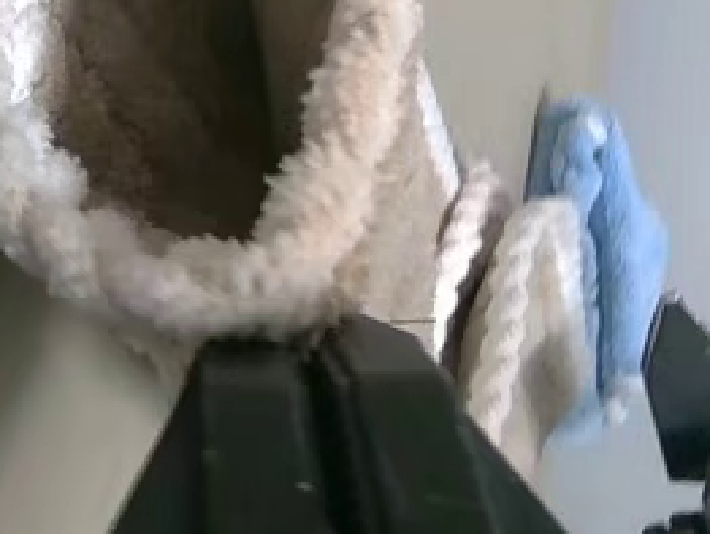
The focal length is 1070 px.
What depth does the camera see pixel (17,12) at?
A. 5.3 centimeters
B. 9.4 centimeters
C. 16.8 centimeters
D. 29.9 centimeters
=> B
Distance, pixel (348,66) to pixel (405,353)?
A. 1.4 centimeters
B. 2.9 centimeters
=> B
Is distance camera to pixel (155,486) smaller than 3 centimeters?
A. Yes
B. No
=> B
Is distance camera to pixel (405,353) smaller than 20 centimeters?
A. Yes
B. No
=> A
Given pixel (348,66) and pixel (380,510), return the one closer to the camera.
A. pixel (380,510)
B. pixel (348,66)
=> A
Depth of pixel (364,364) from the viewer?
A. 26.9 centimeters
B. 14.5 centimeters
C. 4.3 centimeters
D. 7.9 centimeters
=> D
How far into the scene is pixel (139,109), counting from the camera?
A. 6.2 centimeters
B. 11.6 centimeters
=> B
